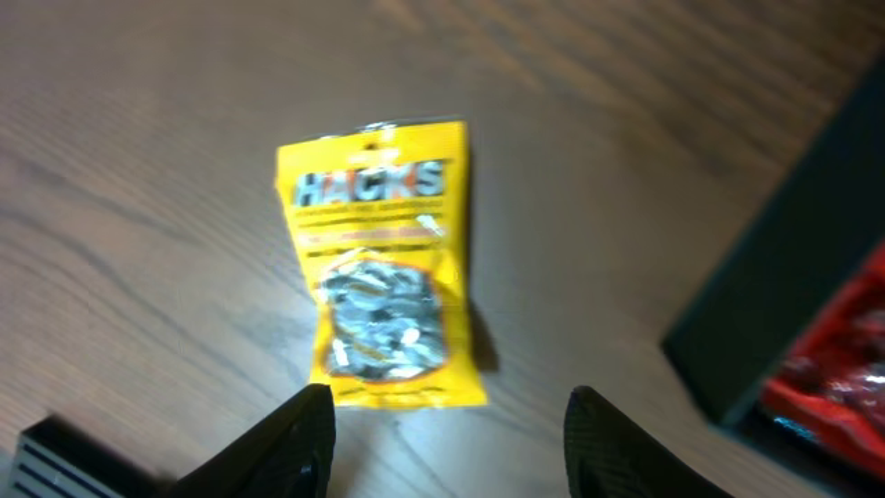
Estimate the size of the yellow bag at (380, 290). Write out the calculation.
Physical span ~ 16.5 cm
Endpoints: (368, 126), (390, 408)
Apparent span = sqrt((390 - 368)**2 + (408 - 126)**2) = 283 px
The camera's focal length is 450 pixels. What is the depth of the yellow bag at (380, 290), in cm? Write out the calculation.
Distance from the camera = focal length * physical span / apparent span = 450 * 16.5 / 283 = 26.2 cm
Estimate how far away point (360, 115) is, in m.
0.262
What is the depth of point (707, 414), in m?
0.182
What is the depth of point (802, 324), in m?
0.160
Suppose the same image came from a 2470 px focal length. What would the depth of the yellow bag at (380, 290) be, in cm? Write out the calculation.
Distance from the camera = focal length * physical span / apparent span = 2470 * 16.5 / 283 = 144.0 cm
